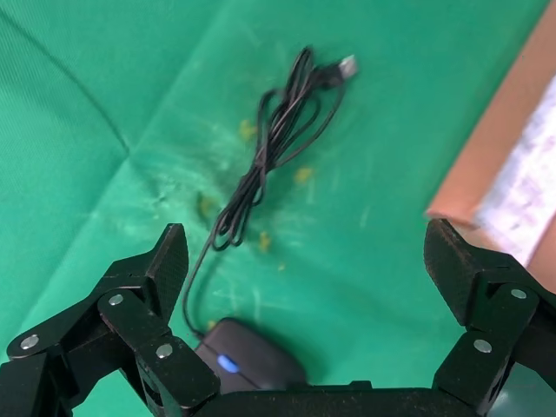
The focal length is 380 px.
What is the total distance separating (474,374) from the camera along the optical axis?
2.85 inches

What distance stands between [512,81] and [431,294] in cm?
21.1

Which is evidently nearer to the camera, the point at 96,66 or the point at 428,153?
the point at 96,66

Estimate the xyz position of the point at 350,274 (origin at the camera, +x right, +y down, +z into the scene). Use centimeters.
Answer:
(6.3, 5.8, 32.8)

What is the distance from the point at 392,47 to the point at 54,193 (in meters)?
0.257

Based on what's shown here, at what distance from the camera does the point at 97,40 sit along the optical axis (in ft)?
0.708

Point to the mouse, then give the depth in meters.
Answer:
(248, 360), 0.292 meters

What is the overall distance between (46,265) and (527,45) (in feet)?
1.395

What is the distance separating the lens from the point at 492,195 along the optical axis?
367 mm

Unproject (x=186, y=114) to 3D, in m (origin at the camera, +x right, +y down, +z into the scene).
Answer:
(-0.059, -0.060, 0.244)

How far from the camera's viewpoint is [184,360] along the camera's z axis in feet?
0.258

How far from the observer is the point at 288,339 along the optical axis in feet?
1.047

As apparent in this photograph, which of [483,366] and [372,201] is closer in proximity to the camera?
[483,366]

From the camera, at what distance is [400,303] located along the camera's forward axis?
0.360 m

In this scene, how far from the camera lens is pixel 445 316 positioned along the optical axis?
39.0 centimetres

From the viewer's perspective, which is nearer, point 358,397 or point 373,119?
point 358,397

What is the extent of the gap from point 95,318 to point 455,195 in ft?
1.006

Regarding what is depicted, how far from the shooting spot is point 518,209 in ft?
1.272
